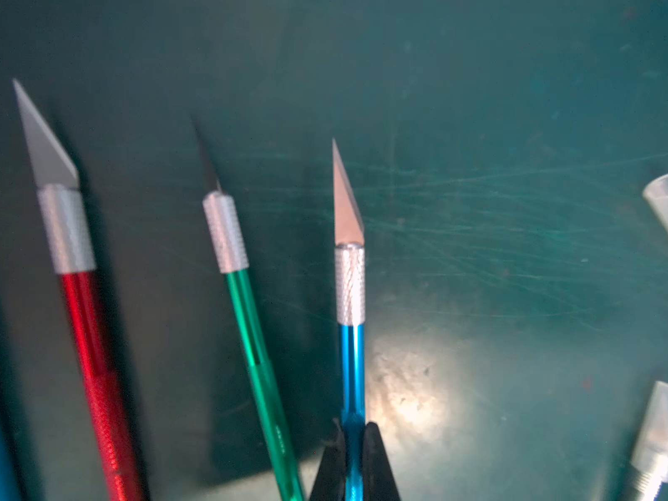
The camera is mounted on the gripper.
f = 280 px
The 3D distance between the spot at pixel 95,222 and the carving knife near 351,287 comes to 73mm.
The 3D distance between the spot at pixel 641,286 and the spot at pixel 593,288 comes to 26mm.
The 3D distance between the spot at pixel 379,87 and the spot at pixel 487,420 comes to 121mm.
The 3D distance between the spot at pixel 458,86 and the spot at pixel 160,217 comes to 100mm.
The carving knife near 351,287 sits 87mm from the camera.
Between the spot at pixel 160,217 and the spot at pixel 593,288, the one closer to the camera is the spot at pixel 160,217.
